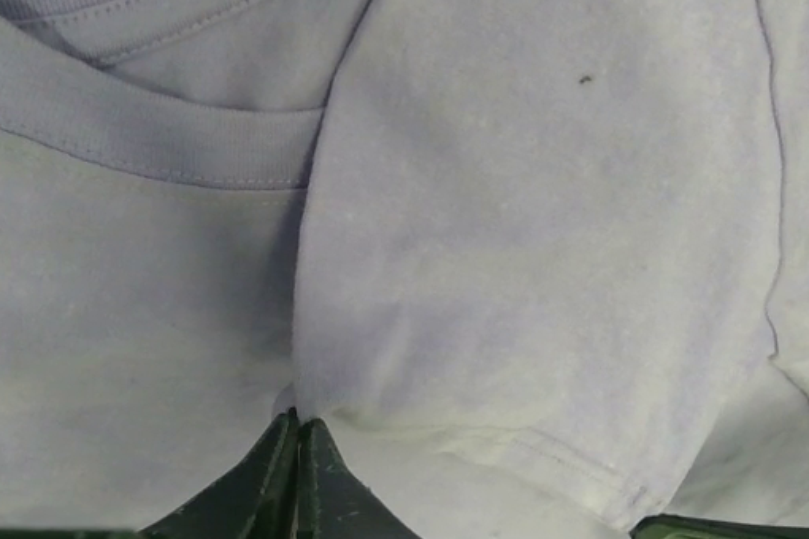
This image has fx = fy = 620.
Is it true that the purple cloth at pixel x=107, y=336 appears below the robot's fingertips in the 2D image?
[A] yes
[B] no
B
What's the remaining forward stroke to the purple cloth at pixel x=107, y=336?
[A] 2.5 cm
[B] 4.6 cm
A
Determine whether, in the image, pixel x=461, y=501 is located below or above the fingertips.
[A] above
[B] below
B
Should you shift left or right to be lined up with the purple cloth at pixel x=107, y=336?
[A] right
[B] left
B
